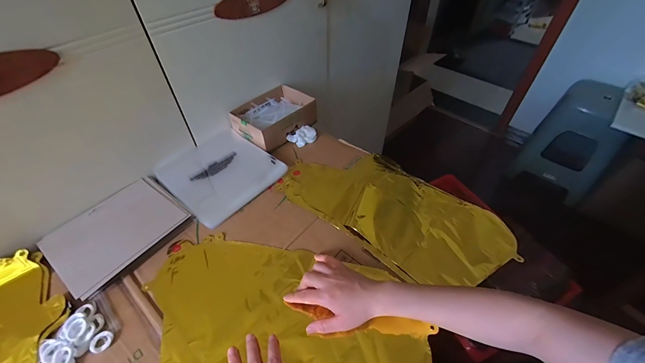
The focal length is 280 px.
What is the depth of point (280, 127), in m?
0.67
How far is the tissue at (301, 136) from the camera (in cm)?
68.7
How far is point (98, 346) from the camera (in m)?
0.39
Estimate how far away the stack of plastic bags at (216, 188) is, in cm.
60.9
